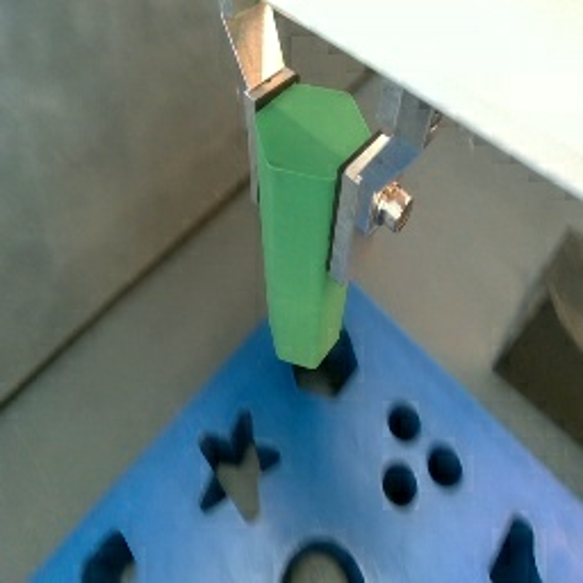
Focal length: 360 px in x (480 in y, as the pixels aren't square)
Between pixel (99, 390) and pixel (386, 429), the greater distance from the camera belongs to pixel (99, 390).
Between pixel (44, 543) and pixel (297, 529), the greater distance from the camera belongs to pixel (44, 543).
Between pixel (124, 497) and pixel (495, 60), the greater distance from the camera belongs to pixel (124, 497).
